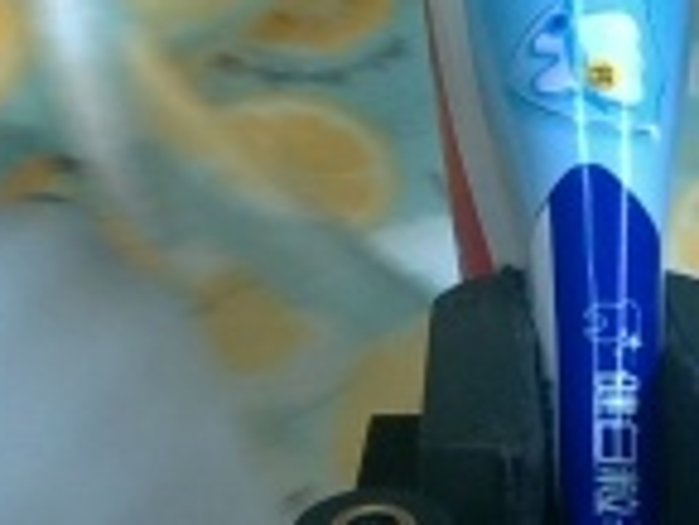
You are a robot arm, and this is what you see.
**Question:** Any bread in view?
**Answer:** No

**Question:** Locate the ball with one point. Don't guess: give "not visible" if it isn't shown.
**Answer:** not visible

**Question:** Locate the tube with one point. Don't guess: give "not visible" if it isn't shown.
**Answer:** (576, 79)

